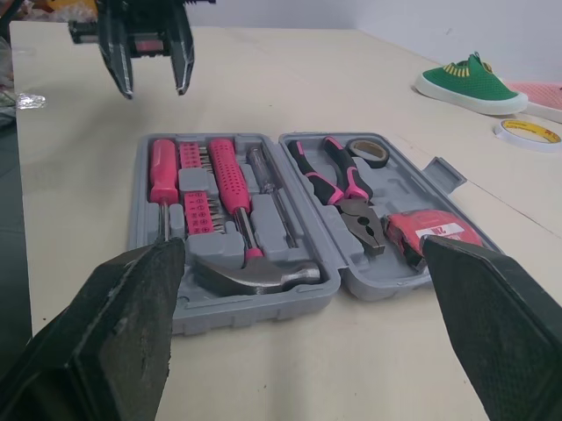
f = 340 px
[INFO] the hammer at (255, 273) distance to camera (mm): 193
[INFO] larger camera distance the case at (263, 310) or the surface at (174, 164): surface at (174, 164)
[INFO] excess range of the surface at (205, 179) relative to the surface at (335, 322) (mm): 71
[INFO] d(the surface at (205, 179), the case at (263, 310)) (mm): 121
[INFO] the surface at (356, 281) depth estimate (mm): 197
[INFO] viewer distance to the surface at (205, 167) (mm): 284
